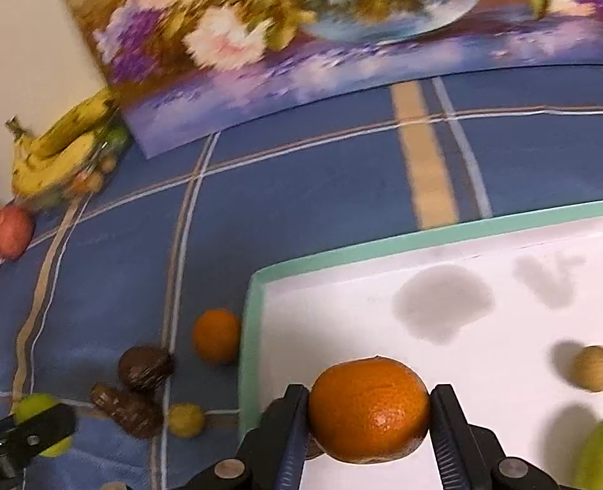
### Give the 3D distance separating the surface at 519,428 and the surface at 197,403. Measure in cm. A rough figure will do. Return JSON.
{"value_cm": 20}

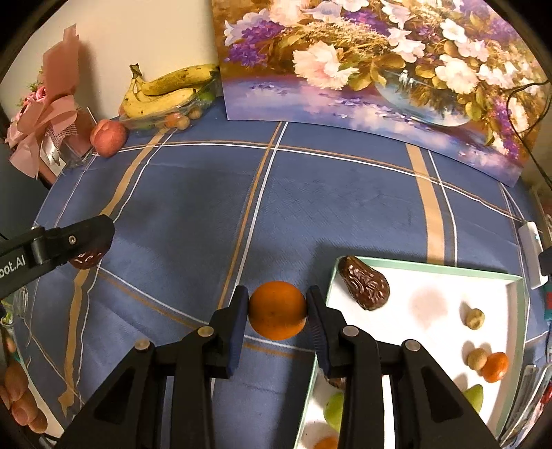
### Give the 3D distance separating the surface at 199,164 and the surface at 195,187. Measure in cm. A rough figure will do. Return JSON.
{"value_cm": 4}

